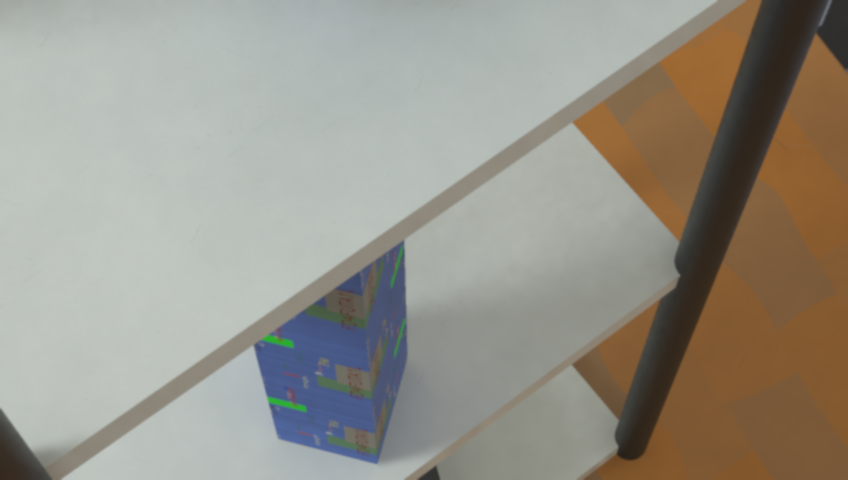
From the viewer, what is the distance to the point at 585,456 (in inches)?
35.76

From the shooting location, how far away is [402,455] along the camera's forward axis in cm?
66.3

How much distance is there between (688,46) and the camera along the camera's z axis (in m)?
1.02

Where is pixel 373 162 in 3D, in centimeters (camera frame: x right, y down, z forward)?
(-1.3, -2.0, 44.8)

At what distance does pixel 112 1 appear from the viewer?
468 millimetres

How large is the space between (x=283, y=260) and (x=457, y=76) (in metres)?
0.07

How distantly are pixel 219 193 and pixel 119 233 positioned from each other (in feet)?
0.09

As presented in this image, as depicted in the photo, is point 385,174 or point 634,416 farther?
point 634,416

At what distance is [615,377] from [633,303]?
25.8 centimetres

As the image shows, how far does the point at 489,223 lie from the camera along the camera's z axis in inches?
27.62

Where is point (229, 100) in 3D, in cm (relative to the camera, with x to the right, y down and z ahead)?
(-5.1, -3.7, 45.5)

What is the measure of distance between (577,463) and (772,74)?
410 millimetres

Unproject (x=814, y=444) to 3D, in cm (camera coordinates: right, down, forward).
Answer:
(20.9, 10.9, 92.5)

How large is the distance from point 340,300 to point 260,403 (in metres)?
0.17

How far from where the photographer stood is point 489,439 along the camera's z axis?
912 millimetres

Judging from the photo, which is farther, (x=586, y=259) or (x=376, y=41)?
(x=586, y=259)

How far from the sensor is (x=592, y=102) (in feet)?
1.53

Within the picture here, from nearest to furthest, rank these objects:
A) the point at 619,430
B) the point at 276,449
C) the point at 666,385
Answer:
1. the point at 276,449
2. the point at 666,385
3. the point at 619,430

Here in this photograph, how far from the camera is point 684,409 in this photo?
0.93m

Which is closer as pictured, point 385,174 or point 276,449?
point 385,174

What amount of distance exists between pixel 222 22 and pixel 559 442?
0.49 meters

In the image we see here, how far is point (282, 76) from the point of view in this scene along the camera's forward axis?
1.504 feet

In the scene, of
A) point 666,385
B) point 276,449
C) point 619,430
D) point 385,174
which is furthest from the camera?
point 619,430
